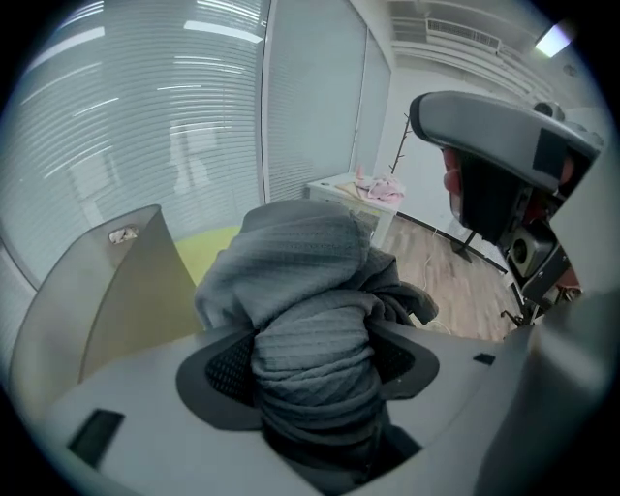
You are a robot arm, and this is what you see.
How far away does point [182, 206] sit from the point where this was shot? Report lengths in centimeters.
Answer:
44.7 centimeters.
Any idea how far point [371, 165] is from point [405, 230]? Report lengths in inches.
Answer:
42.8 inches.
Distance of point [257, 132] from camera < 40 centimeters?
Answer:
No.
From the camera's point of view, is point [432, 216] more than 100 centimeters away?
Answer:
Yes.
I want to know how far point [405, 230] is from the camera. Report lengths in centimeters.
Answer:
194.5 centimeters.
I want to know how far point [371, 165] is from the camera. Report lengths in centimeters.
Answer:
188.3 centimeters.
